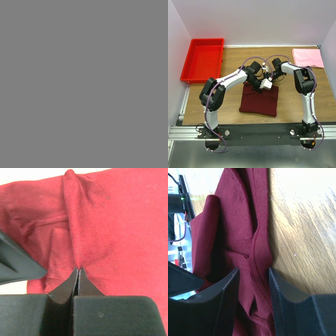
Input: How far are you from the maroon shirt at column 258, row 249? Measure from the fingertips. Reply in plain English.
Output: 2.5cm from the fingertips.
